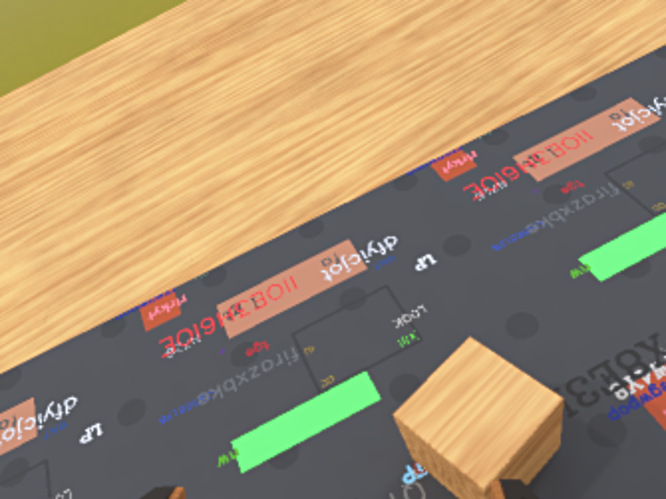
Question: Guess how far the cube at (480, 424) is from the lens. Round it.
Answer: 17 centimetres.

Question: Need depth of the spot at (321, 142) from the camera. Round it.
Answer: 35 centimetres.

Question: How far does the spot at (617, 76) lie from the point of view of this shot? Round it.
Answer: 31 centimetres.

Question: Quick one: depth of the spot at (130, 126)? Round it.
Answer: 42 centimetres.

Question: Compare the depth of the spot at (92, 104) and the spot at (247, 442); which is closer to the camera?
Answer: The spot at (247, 442).

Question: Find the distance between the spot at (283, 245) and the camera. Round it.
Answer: 30 centimetres.

